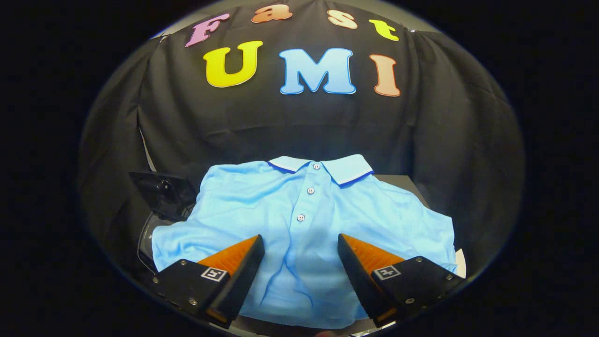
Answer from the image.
Question: Estimate the camera's range to the surface at (394, 131). Report lengths in centimeters. Round it. Return JSON.
Answer: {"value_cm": 71}

Question: camera to the surface at (282, 184) distance pls
Report lengths in centimeters. Round it. Return JSON.
Answer: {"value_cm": 22}

Question: Need depth of the surface at (412, 95) from the camera. Report lengths in centimeters. Round it. Return JSON.
Answer: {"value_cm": 56}

Question: the depth at the surface at (348, 112)? Report lengths in centimeters. Round it. Return JSON.
Answer: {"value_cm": 68}

Question: How much distance separates the camera from the surface at (354, 134)? Report lengths in centimeters. Round it. Return JSON.
Answer: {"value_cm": 75}

Question: If I'm looking through this camera, how far away is the surface at (350, 136)? Report lengths in centimeters. Round it. Return JSON.
Answer: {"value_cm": 76}

Question: the depth at the surface at (244, 259)? Report lengths in centimeters. Round it. Return JSON.
Answer: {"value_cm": 9}

